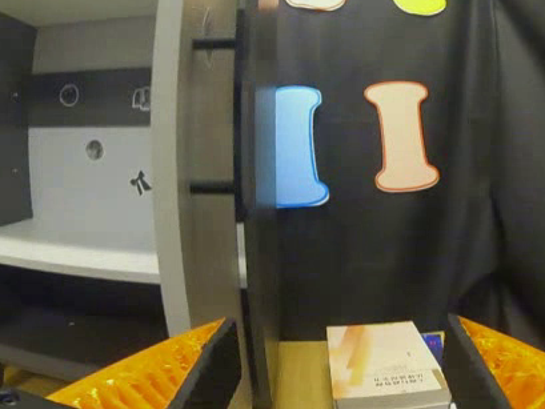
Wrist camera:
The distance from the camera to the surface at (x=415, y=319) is 41.5 inches.
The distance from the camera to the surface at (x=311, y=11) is 38.0 inches.
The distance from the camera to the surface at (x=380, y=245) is 39.7 inches.
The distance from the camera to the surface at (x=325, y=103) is 38.1 inches.
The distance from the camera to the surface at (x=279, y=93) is 35.9 inches.
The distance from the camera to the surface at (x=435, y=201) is 40.3 inches.
